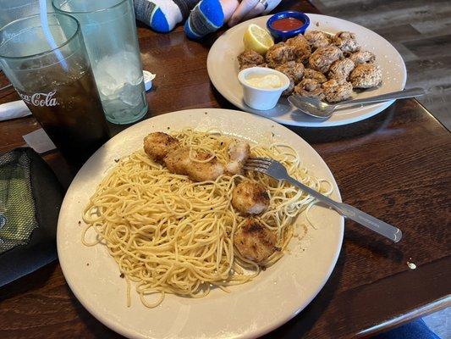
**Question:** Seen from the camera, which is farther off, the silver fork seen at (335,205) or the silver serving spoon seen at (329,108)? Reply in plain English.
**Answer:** Of the silver fork seen at (335,205) and the silver serving spoon seen at (329,108), the one farther from the camera is the silver serving spoon.

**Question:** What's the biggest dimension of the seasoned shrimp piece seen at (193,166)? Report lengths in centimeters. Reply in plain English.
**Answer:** At full length, the seasoned shrimp piece seen at (193,166) measures close to 6.5 cm.

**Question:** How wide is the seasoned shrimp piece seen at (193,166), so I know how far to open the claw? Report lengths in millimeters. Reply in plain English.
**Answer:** A gripper closing on the seasoned shrimp piece seen at (193,166) needs an opening of about 30 mm.

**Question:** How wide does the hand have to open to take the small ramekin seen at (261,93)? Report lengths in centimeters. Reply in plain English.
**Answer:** The estimated width of the small ramekin seen at (261,93) is 5.6 cm.

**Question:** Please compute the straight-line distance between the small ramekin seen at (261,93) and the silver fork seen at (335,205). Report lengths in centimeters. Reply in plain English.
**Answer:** A straight line from the small ramekin seen at (261,93) to the silver fork seen at (335,205) would be 17.7 cm long.

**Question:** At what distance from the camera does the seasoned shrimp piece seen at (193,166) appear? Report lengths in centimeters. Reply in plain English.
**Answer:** The camera sees the seasoned shrimp piece seen at (193,166) at a depth of 56.7 cm.

